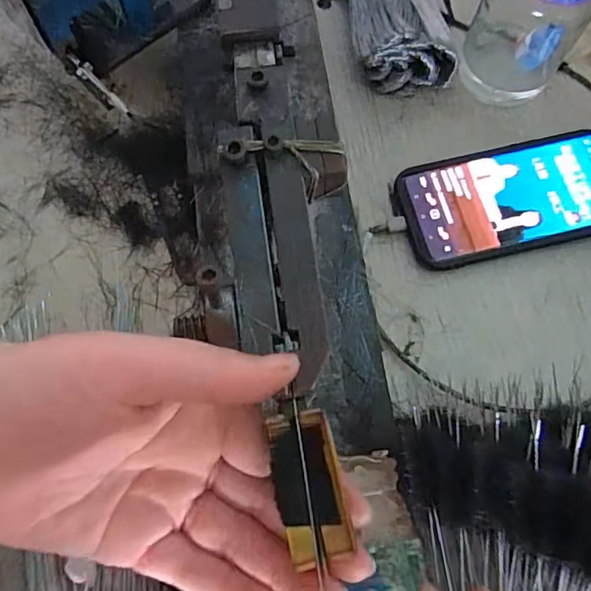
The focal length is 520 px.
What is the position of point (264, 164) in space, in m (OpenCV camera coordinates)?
(-0.013, -0.056, 0.218)

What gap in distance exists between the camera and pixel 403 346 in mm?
351

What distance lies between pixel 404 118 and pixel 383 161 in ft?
0.142

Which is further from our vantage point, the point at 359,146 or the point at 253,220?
the point at 359,146

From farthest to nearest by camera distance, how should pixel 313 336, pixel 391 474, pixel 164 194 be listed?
pixel 164 194, pixel 391 474, pixel 313 336

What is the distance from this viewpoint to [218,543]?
0.659ft

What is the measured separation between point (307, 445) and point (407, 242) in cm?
20.9

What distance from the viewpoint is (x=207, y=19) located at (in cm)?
35.7

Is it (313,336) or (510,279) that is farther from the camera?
(510,279)

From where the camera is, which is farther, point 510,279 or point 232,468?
point 510,279

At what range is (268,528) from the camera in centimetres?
20.2

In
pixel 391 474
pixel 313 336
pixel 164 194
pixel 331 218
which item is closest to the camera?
pixel 313 336

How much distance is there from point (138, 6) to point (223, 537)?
0.313 m

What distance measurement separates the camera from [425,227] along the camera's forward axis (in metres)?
0.362

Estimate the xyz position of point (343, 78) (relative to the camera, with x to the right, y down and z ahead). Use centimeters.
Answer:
(4.0, -18.0, 41.4)

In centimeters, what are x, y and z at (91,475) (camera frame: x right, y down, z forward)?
(-7.2, 6.3, 19.2)

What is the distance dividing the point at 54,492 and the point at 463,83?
1.240ft

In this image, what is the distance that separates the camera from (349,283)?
31.8 centimetres

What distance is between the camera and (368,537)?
0.921 feet

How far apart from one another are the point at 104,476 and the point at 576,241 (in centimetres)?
33.0

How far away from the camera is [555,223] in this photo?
35.7 cm

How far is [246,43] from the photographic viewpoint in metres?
0.237

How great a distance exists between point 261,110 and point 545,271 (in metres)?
0.240
